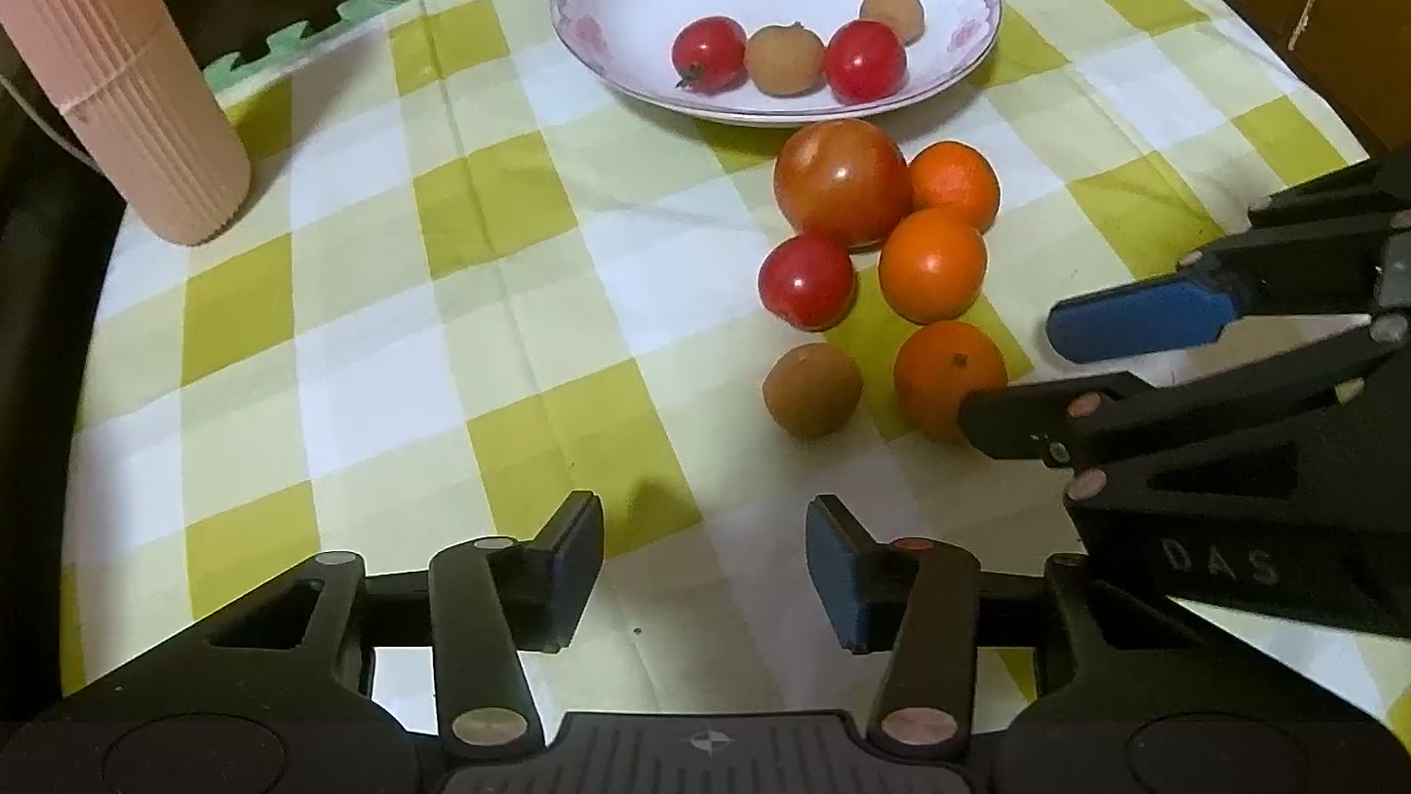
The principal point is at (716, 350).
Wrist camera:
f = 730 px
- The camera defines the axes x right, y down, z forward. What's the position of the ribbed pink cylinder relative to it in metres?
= -0.216, -0.090, 0.192
